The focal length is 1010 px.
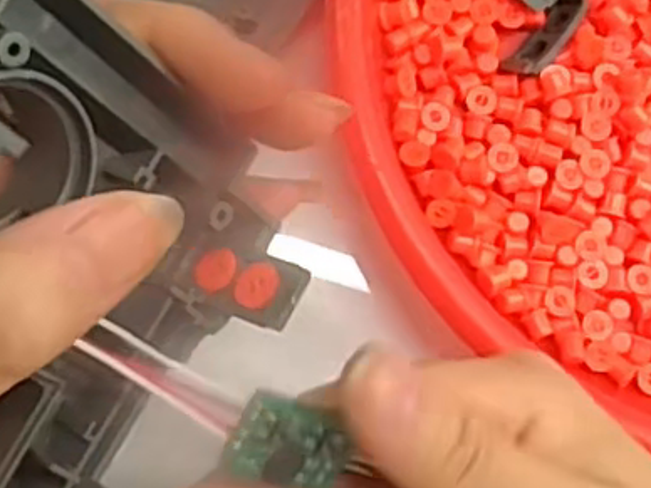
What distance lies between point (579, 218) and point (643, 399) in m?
0.055

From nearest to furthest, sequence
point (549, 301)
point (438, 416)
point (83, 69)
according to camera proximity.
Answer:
point (83, 69) → point (438, 416) → point (549, 301)

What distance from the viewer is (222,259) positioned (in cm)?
20.1

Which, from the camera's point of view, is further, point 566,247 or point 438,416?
point 566,247

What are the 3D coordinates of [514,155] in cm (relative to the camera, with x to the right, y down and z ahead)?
(5.7, -2.7, 30.7)

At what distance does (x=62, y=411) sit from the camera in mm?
197

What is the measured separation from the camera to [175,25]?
170mm

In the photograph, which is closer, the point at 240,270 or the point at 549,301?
the point at 240,270

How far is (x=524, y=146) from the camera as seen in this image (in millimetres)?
309

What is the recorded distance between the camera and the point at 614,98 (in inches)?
12.30

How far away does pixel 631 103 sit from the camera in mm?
312

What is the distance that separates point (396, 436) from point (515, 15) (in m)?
0.172

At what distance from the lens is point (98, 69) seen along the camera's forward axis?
6.71 inches

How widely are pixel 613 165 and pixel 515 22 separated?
5.3 cm

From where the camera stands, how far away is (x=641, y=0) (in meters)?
0.318

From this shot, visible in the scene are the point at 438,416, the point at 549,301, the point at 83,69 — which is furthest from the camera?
the point at 549,301

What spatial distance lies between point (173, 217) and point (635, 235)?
196 mm

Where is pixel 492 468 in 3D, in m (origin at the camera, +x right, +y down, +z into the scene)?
(0.030, 0.041, 0.191)

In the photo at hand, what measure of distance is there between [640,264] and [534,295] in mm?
33

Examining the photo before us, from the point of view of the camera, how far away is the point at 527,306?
0.994 ft

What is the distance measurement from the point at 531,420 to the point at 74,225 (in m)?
0.101

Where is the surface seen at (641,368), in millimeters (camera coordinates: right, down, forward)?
(92, 36, 303)
